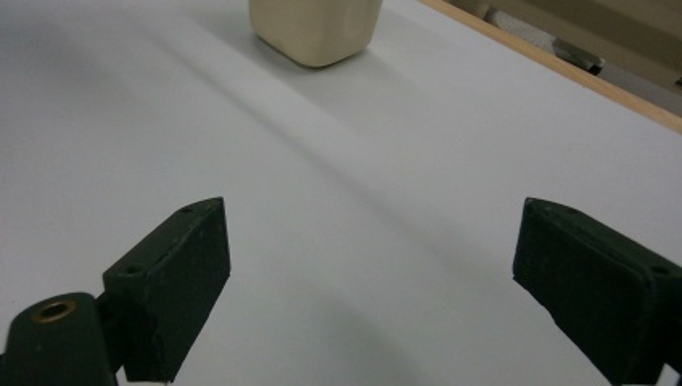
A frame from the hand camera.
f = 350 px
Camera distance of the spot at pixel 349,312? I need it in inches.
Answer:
5.9
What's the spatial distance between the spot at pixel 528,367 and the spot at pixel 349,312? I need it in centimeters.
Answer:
8.0
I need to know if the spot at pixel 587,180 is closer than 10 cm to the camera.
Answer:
no
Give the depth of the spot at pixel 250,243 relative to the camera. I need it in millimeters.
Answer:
163
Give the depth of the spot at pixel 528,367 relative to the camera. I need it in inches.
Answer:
5.9
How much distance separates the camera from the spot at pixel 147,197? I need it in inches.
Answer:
6.6
